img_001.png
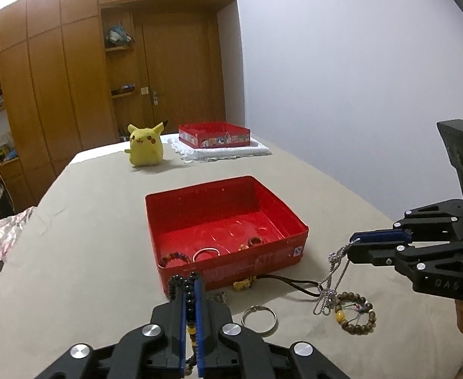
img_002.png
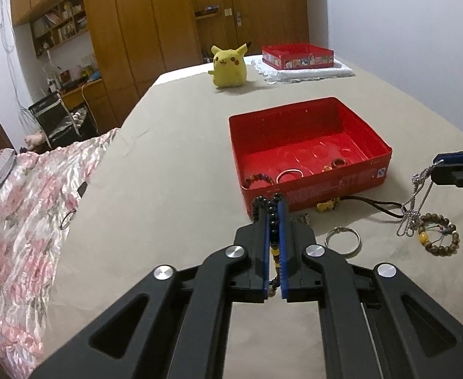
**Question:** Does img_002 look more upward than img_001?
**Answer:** No.

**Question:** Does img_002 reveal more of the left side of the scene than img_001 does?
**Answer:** Yes.

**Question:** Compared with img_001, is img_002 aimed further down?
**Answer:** Yes.

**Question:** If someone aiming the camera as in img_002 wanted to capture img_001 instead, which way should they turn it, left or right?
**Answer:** Right.

